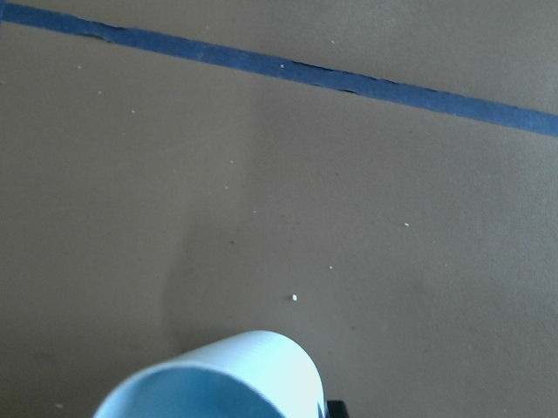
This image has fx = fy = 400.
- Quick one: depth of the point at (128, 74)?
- Approximately 7.7 inches
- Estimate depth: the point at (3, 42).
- Approximately 7.9 inches
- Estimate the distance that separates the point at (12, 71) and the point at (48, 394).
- Approximately 6.3 inches
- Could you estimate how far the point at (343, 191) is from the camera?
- Approximately 7.4 inches
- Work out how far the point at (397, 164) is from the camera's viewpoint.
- Approximately 7.4 inches
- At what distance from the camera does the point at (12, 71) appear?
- Approximately 7.9 inches
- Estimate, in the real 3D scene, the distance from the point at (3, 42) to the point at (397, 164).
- Approximately 8.0 inches
